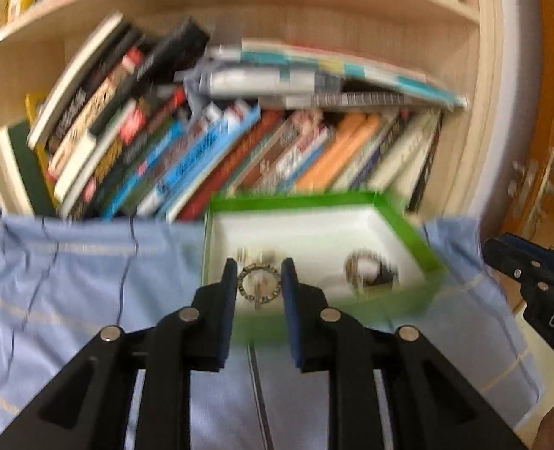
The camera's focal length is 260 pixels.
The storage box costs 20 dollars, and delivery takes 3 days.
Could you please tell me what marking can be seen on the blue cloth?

The blue cloth is marked with thin dark lines.

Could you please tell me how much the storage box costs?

The storage box costs 20 dollars.

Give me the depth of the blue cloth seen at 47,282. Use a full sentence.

Measured from the camera, the blue cloth seen at 47,282 is 0.282m away.

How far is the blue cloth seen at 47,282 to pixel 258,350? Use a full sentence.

The blue cloth seen at 47,282 and pixel 258,350 sit about 0.341m from each other.

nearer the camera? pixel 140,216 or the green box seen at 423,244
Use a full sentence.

Checking pixel 140,216 against the green box seen at 423,244, the one with less depth is the green box seen at 423,244.

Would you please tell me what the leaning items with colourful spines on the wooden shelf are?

They are books.

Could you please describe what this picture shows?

A black gripper holds a small beaded ring in front of a green-rimmed box with a pale interior, which sits on a blue cloth before a wooden shelf of books.

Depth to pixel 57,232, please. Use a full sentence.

Relative to the camera, pixel 57,232 sits at a depth of 0.316m.

